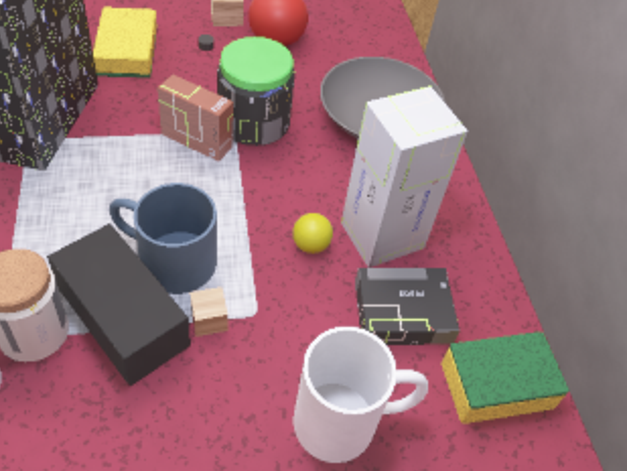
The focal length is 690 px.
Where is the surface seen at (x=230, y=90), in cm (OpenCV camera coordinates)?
(-9.4, -16.4, 76.7)

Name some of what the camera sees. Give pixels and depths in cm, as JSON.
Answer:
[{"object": "sponge", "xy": [124, 43], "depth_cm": 87.6}, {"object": "ball", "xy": [313, 232], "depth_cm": 71.6}, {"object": "jar", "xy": [258, 88], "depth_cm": 75.8}, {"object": "box", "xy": [400, 173], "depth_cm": 62.6}]

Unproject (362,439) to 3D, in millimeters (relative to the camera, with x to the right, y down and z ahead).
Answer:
(41, 168, 587)

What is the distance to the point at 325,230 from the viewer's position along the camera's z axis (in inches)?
28.38

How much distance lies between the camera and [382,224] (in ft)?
2.241

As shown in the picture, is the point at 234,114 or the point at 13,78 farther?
the point at 234,114

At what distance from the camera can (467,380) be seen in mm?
632

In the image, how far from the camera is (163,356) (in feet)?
2.106

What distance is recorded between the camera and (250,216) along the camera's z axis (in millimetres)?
770

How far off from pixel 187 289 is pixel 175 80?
0.246 metres

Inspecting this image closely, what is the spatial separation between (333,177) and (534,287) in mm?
364

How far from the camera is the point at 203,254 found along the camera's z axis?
668 mm

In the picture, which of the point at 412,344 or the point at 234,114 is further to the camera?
the point at 234,114

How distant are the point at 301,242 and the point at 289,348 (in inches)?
4.38

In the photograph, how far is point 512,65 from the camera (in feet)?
3.217

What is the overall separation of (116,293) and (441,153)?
32.2 cm

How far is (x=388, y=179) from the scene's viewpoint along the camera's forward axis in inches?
25.07
